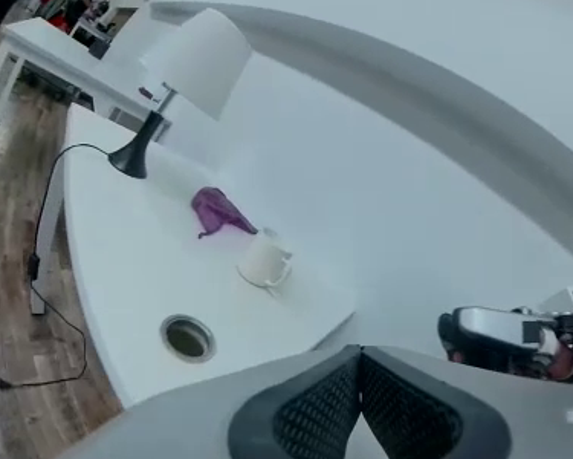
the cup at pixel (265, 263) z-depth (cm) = 43.1
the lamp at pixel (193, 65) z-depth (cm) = 38.5
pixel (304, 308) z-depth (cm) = 48.4
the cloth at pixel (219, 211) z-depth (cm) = 59.4
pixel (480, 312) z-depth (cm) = 13.8
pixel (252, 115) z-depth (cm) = 96.9
